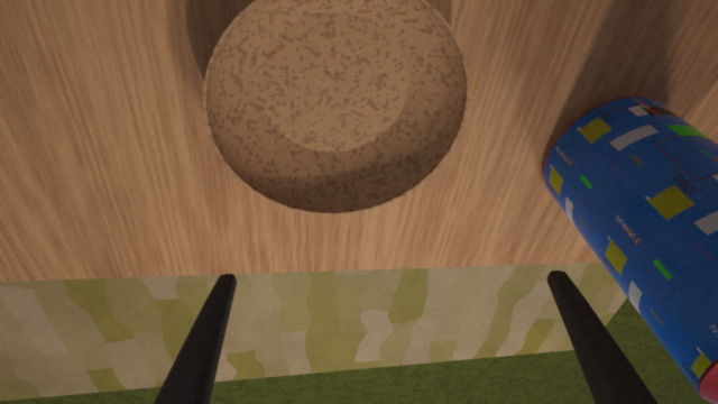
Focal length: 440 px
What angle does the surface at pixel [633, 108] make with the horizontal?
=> approximately 90 degrees
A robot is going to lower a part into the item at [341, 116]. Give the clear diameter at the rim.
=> approximately 9.6 cm
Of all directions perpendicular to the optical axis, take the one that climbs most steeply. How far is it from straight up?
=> approximately 49 degrees
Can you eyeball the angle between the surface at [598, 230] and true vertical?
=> approximately 0 degrees
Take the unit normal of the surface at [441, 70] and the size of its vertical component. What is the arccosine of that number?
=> approximately 49 degrees
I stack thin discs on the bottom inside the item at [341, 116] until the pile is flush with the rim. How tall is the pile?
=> approximately 2.3 cm
